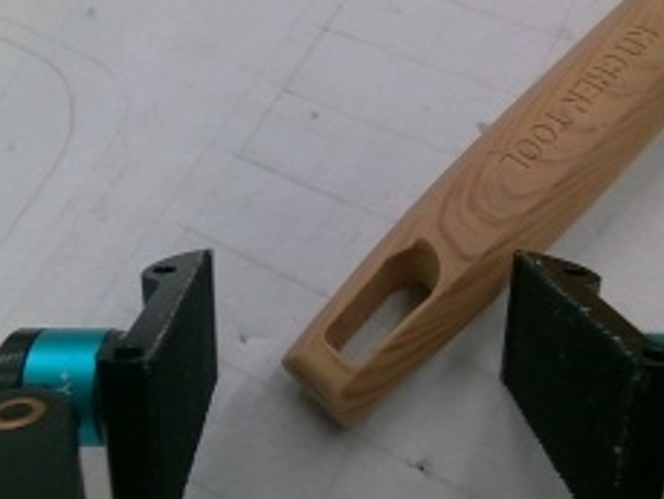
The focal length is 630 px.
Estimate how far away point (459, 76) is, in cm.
13.8
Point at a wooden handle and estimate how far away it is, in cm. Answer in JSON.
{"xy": [534, 172], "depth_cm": 10.6}
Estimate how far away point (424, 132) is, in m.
0.132
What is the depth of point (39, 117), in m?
0.143
